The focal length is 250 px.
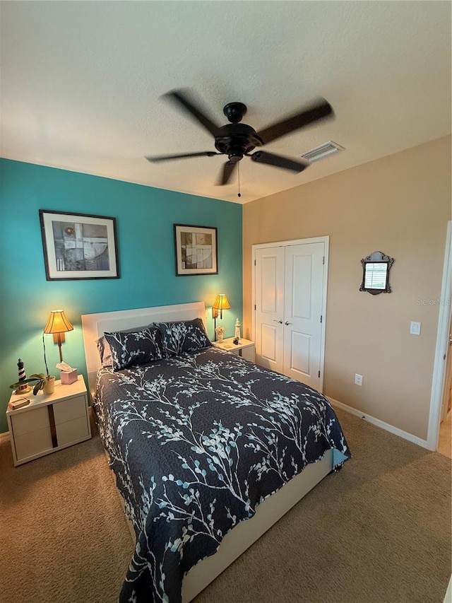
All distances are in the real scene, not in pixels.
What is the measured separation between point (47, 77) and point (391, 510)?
137 inches

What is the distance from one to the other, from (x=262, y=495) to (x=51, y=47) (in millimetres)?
2650

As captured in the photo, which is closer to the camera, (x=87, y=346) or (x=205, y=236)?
(x=87, y=346)

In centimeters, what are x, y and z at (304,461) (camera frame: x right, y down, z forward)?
(54, 111, 177)

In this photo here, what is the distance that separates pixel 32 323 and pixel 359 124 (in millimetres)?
3407

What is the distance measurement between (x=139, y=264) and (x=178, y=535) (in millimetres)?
2690

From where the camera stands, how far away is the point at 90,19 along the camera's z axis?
1.11 meters

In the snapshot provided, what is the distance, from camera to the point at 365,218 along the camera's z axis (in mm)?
2621

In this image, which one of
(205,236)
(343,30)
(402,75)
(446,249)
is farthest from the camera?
(205,236)

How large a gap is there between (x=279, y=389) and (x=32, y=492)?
2.05 meters

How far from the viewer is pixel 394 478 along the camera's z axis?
2.01m

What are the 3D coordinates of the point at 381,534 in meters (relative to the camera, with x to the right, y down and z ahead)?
(0.99, 1.48, 1.60)

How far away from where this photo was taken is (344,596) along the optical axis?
51.8 inches

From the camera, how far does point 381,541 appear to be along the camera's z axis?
5.15 feet

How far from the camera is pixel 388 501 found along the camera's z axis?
1.82 m

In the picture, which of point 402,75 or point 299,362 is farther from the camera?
point 299,362

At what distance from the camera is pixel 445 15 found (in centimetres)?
111

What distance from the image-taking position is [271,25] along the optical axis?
45.2 inches

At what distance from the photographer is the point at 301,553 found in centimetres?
151

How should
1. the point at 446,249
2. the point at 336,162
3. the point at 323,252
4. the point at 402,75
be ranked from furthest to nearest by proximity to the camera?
the point at 323,252, the point at 336,162, the point at 446,249, the point at 402,75

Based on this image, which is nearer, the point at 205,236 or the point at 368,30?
the point at 368,30

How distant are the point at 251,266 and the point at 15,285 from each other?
2935mm

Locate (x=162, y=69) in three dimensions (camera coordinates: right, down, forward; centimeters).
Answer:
(-35, -127, 139)
